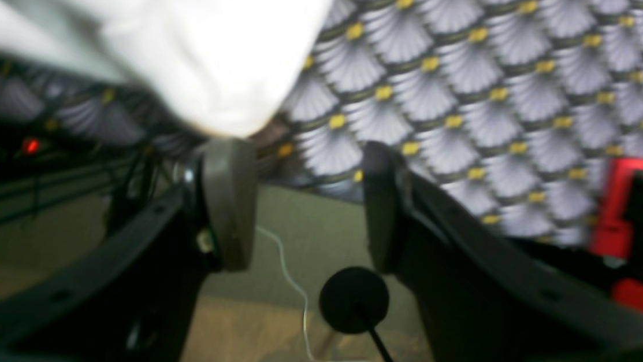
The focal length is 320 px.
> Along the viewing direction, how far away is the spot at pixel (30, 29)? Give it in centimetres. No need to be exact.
12 cm.
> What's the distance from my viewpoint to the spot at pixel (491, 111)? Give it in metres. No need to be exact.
0.16 m.
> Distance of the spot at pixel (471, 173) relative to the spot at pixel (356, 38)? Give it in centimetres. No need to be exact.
9 cm.
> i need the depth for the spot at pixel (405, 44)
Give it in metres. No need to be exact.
0.15 m.
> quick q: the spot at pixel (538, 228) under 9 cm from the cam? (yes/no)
No.
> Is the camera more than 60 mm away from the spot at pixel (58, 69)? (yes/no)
Yes.
